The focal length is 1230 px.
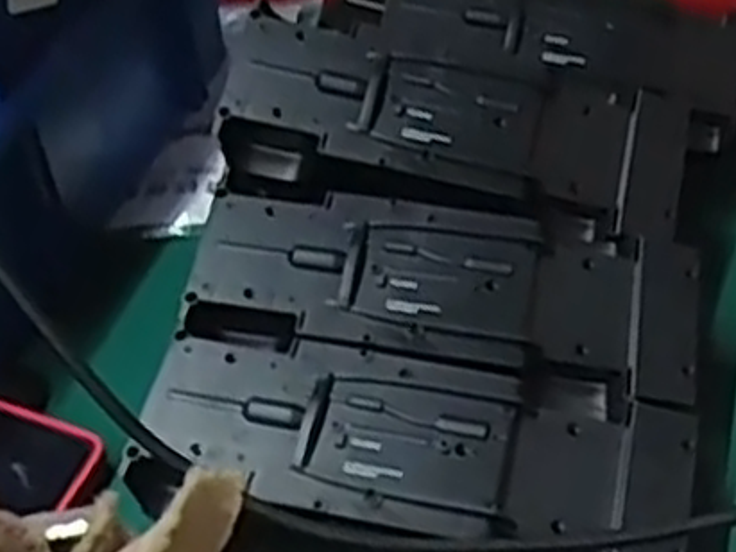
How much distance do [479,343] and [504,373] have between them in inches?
0.67

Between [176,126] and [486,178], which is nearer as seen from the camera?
[486,178]

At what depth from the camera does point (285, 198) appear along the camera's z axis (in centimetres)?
51.1

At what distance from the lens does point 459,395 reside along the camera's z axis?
442 millimetres

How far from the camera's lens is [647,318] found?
47.0 centimetres

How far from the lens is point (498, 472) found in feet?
1.384

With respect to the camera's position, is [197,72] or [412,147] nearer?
[412,147]

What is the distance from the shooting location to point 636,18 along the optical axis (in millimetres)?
572

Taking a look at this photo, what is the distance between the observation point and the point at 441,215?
487mm

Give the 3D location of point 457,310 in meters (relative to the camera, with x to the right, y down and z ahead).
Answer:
(0.034, 0.013, 0.464)

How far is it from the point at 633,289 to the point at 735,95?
0.448ft

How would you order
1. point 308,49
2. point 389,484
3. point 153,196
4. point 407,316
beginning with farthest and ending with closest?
point 153,196 → point 308,49 → point 407,316 → point 389,484

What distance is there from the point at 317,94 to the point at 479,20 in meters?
0.099

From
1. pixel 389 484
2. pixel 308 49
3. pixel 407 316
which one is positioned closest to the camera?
pixel 389 484

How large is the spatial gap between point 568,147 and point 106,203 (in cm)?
25.3

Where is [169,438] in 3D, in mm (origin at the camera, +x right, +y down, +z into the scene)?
(-69, 56, 433)

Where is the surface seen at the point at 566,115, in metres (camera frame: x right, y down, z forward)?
(0.084, -0.068, 0.520)

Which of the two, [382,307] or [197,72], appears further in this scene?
[197,72]

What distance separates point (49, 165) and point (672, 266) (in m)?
0.286

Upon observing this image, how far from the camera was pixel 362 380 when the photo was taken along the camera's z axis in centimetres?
44.5

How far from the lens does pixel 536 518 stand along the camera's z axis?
41.4 cm

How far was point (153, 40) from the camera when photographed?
667 mm

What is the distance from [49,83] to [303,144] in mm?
144
